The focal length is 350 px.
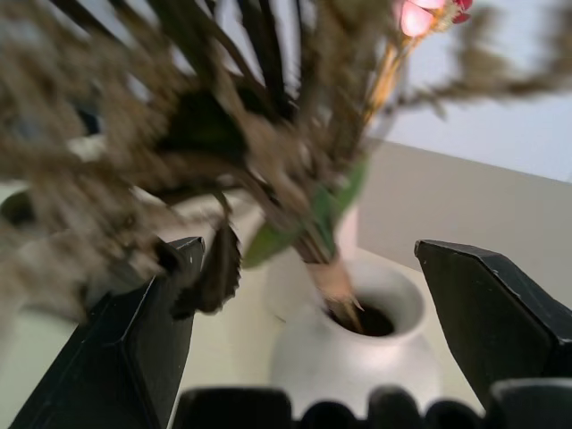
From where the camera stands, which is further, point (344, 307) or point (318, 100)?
point (344, 307)

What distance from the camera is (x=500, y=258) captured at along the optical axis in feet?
0.242

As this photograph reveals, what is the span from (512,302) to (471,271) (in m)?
0.013

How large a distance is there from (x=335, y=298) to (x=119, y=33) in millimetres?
133

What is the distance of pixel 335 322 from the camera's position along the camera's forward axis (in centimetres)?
17.2

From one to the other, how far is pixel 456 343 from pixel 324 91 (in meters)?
0.067

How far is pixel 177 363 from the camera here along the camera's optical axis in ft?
0.264

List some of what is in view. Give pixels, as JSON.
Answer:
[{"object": "shorter round vase", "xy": [353, 344]}]

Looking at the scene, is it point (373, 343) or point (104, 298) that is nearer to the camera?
point (104, 298)

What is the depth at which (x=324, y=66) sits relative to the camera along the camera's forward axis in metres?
0.077

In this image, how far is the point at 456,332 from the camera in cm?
8.3

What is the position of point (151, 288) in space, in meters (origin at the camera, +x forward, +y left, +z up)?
(0.069, 0.026, -0.015)

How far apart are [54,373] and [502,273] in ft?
0.269

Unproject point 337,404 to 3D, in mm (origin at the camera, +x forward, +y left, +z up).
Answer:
(52, -8, -28)

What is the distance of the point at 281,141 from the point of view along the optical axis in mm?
82

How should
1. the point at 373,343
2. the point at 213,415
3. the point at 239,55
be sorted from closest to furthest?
the point at 213,415 → the point at 239,55 → the point at 373,343

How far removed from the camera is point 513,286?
0.217 feet

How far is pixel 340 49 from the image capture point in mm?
77
